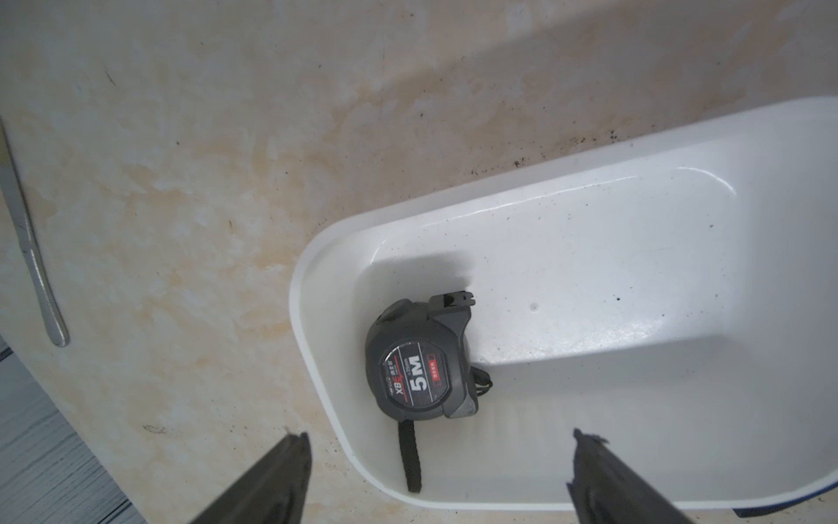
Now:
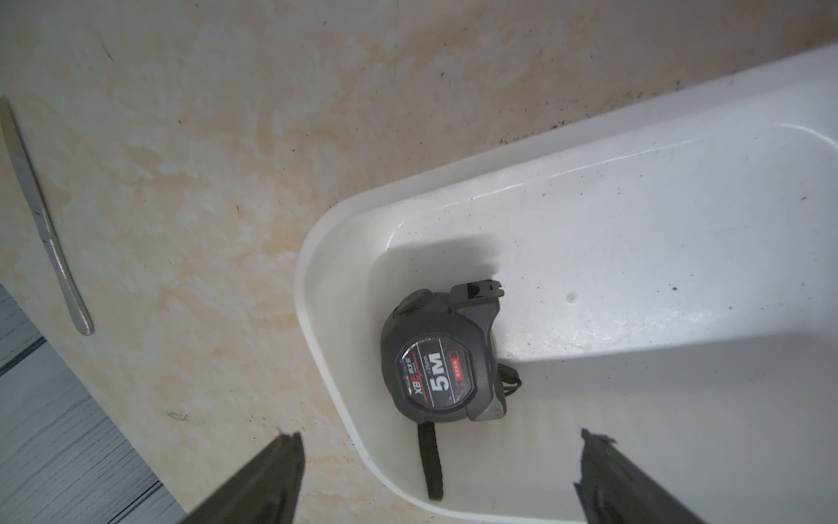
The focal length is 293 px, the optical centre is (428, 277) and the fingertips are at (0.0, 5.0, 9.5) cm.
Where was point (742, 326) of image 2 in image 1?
[673, 331]
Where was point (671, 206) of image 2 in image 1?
[612, 230]
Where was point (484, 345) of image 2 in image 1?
[458, 348]
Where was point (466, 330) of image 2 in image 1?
[442, 335]
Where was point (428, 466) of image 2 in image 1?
[408, 462]
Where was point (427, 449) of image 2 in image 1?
[407, 447]
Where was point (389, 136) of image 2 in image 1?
[375, 164]
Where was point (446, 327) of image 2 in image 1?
[424, 332]
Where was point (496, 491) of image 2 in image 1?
[471, 482]
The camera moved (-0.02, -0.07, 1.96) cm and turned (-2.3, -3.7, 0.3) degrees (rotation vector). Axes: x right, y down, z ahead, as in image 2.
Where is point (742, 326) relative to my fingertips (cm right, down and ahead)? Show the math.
In image 1: (673, 331)
Lens distortion: small
Without the rotation = (673, 331) rotated by (2.3, 3.7, -0.3) degrees = (705, 320)
Shift in x = 705 - 742 = -37 px
Pixels from centre = 705 - 428 = 277 px
Depth = (focal length * move right - pixels from centre * move ahead) / shift = (293 * (-0.02) - 277 * 1.96) / (-37) = (-5.86 - 542.92) / (-37) = -548.78 / (-37) = 14.8 cm
Right of the camera: about 15.9 cm
Down from the camera: about 2.2 cm
From the fingertips = (right, down, depth) - fingertips = (15.9, 2.2, 14.8) - (0.0, 5.0, 9.5) = (15.9, -2.8, 5.3) cm
Between the fingers? no
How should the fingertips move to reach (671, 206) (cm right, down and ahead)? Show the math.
In image 1: (612, 230)
Lens distortion: small
Without the rotation = (612, 230) rotated by (2.3, 3.7, -0.3) degrees = (641, 214)
Shift in x = 641 - 671 = -30 px
Pixels from centre = 641 - 428 = 213 px
Depth = (focal length * move right - pixels from centre * move ahead) / shift = (293 * (-0.02) - 213 * 1.96) / (-30) = (-5.86 - 417.48) / (-30) = -423.34 / (-30) = 14.1 cm
Right of the camera = (x - centre x) * depth / focal length = (671 - 428) * 14.1 / 293 = 11.7 cm
Down from the camera = (y - centre y) * depth / focal length = (206 - 277) * 14.1 / 293 = -3.4 cm
From the fingertips = (right, down, depth) - fingertips = (11.7, -3.4, 14.1) - (0.0, 5.0, 9.5) = (11.7, -8.4, 4.6) cm
Between the fingers? no
